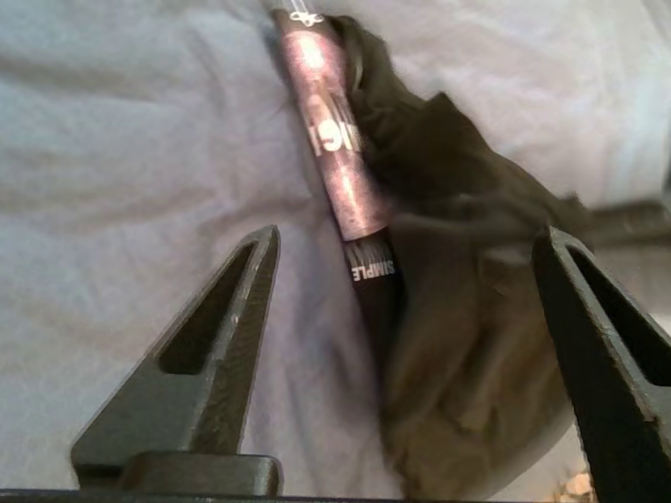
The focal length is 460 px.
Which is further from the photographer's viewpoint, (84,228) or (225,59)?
(225,59)

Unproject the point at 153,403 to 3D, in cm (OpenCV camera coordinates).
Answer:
(-3.0, 2.5, 7.6)

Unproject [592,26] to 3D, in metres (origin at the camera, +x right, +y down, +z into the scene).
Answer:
(0.312, -0.274, 0.529)

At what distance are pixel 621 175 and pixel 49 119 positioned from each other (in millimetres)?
546

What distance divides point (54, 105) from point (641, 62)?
26.91 inches

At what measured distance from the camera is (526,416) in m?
0.308

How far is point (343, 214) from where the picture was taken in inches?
11.13

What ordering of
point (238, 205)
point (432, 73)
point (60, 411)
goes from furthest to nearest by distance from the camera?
1. point (432, 73)
2. point (238, 205)
3. point (60, 411)

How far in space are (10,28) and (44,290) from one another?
0.123 metres

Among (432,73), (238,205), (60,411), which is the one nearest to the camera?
(60,411)

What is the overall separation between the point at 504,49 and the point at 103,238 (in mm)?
396

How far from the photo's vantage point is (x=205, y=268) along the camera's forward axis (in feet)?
0.808

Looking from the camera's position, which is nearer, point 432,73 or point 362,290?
point 362,290

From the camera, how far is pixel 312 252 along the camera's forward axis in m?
0.284

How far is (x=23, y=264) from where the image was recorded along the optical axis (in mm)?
204

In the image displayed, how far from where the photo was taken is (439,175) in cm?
26.7

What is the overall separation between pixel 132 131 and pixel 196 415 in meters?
0.205

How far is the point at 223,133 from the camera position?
266 millimetres

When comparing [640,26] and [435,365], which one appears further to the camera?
[640,26]

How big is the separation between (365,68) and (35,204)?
0.203 meters

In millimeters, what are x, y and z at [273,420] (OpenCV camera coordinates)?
(-33, 90, 243)

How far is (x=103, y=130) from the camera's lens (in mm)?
233

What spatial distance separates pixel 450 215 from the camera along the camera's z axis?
26.2 cm
